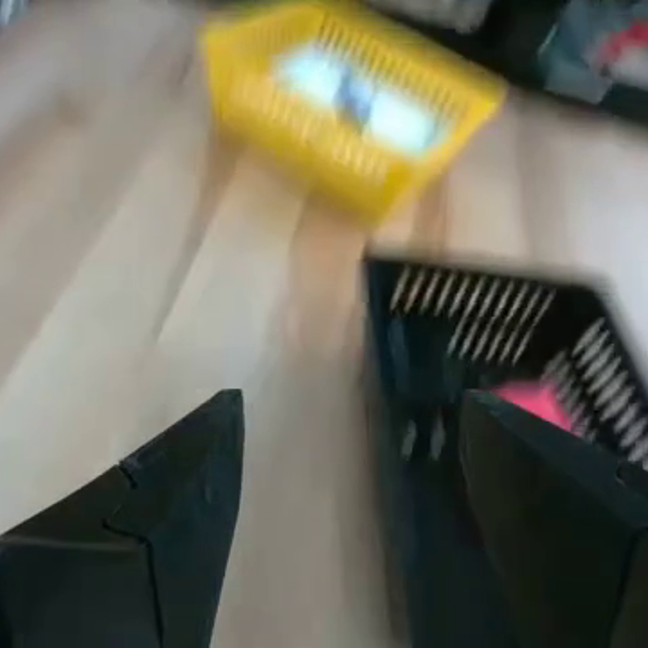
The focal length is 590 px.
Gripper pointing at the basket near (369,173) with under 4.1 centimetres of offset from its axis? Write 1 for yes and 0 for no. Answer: 1
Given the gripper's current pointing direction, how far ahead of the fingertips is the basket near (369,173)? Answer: That'd be 22.6 centimetres.
